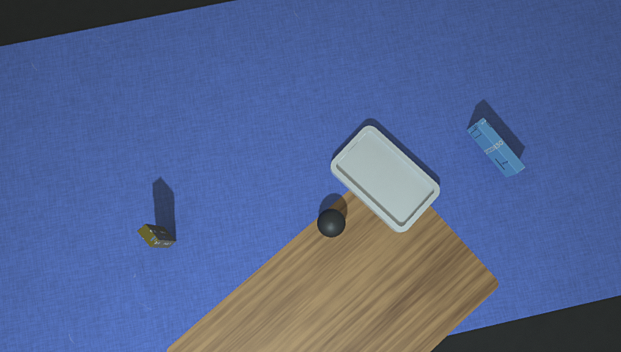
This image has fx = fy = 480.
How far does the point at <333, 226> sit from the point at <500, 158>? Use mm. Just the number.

254

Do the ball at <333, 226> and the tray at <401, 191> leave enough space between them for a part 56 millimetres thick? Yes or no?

No

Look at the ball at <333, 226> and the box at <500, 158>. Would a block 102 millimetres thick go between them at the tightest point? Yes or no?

Yes

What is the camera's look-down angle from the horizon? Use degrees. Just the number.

81

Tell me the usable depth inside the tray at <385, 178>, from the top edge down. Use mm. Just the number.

8

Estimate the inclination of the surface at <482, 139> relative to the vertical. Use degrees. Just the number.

0

